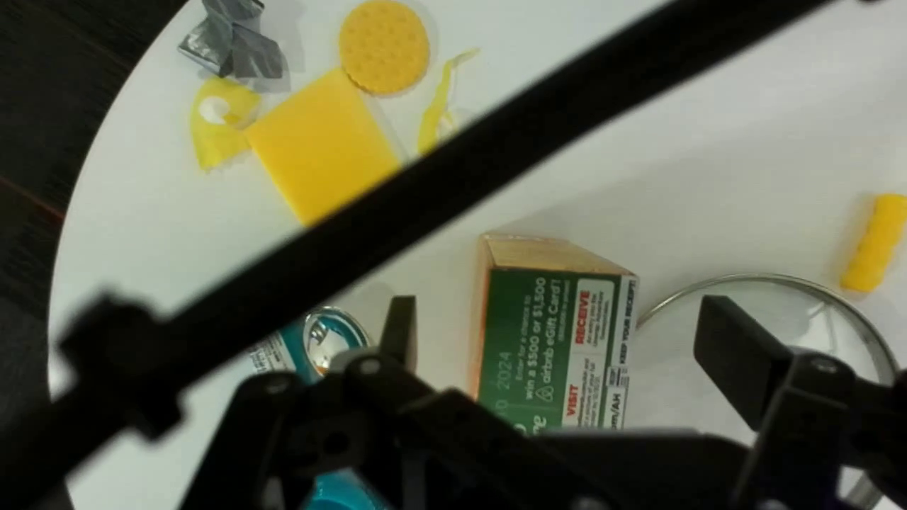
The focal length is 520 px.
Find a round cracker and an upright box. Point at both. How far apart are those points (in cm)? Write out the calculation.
Round cracker: pixel (384, 46), depth ~ 27.4 cm
Upright box: pixel (541, 341), depth ~ 17.2 cm
Gap in the image plane ~ 15.4 cm
Depth gap = 27.4 - 17.2 = 10.2 cm
Total distance = sqrt(gap in the image plane**2 + depth gap**2) = sqrt(15.4**2 + 10.2**2) = 18.5 cm
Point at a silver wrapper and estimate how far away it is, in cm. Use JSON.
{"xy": [237, 46], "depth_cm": 26.6}
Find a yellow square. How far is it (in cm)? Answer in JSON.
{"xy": [322, 149], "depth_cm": 28.2}
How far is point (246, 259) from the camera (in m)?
0.30
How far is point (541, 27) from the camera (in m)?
0.27
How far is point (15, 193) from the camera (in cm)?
103.3
